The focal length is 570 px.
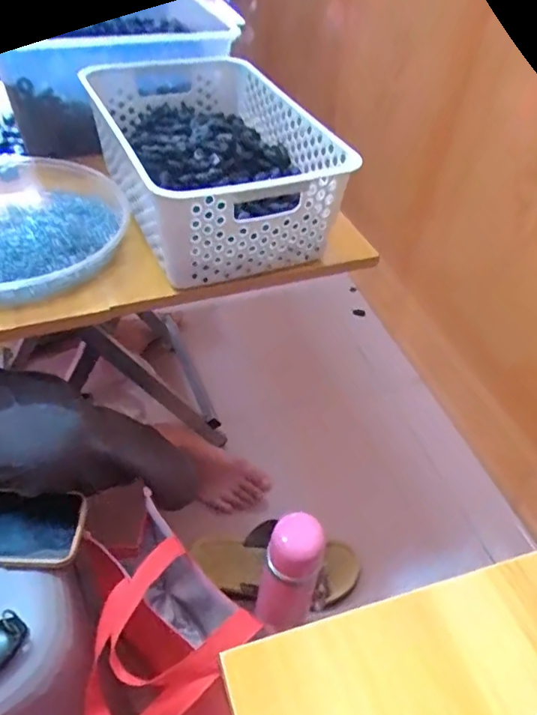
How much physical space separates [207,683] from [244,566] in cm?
36.4

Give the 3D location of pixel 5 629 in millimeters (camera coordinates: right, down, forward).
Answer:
(-231, 239, 496)

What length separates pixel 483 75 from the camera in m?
0.83

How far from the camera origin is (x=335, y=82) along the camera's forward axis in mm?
1293

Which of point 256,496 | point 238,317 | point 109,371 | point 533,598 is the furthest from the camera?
point 238,317

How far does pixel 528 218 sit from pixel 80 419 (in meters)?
0.64

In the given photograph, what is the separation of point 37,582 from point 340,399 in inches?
37.47

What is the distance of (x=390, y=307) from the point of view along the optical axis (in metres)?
1.23

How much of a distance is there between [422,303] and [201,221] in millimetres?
719

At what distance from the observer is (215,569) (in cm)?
83.4

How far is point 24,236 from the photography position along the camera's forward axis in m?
0.52

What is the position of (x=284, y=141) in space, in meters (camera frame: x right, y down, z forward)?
(0.017, -0.235, 0.614)

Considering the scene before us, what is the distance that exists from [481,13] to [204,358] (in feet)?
2.77

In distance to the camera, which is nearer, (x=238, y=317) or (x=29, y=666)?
(x=29, y=666)

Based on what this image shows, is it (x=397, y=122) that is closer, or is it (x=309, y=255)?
(x=309, y=255)

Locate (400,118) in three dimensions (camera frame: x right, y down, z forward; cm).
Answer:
(25.5, -46.0, 109.0)

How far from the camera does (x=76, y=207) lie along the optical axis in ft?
1.73

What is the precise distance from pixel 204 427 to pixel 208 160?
484 mm

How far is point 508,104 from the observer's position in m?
0.81

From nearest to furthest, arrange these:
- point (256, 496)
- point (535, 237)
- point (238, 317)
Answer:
1. point (535, 237)
2. point (256, 496)
3. point (238, 317)

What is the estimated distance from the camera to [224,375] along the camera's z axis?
53.26 inches

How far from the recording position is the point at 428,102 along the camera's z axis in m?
1.01

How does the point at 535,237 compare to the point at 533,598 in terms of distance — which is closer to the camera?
the point at 533,598
